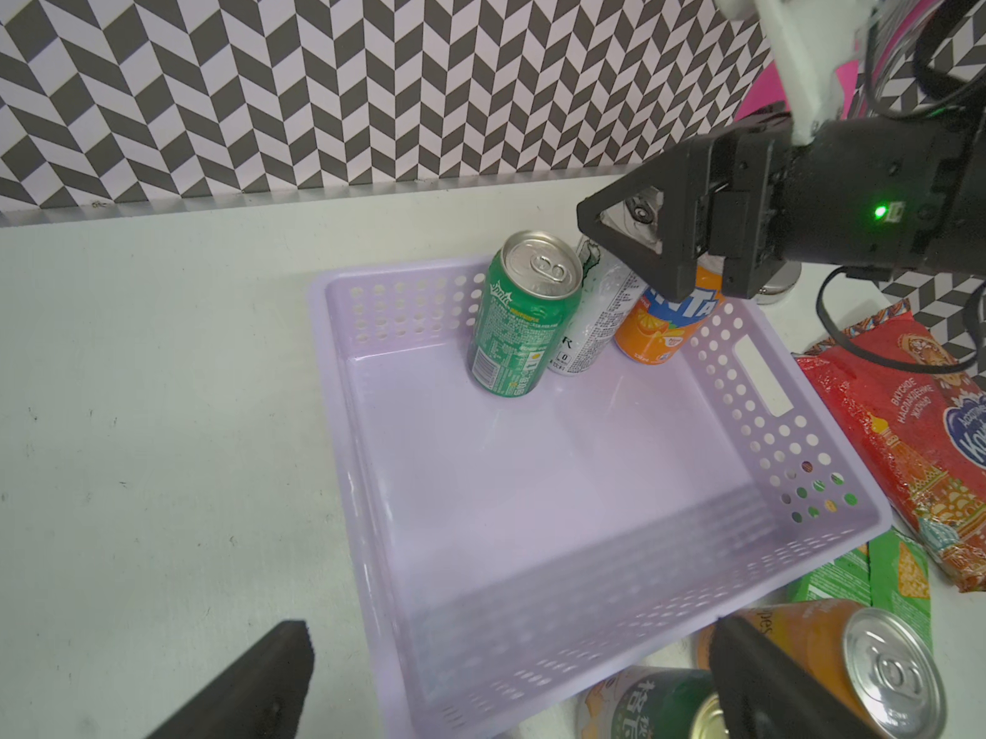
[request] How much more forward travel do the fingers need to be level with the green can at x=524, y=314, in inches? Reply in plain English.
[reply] Ignoring sideways offset, the green can at x=524, y=314 is ahead of the fingertips along the tool axis by 7.7 in.
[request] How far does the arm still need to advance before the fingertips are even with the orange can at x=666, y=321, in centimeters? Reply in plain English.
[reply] Along where the gripper points, the separation between its tips and the orange can at x=666, y=321 is 27.2 cm.
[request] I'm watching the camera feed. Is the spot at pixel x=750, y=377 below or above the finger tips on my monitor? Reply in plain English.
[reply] In the camera image, the spot at pixel x=750, y=377 is above the finger tips.
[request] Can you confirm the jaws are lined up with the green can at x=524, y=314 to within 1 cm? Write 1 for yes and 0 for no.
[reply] 0
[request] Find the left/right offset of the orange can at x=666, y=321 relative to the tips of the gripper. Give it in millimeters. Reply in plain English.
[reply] The left/right gap between the gripper fingers and the orange can at x=666, y=321 measures 146 mm to the right.
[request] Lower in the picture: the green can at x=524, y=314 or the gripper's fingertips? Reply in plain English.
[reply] In the picture, the gripper's fingertips appear lower than the green can at x=524, y=314.
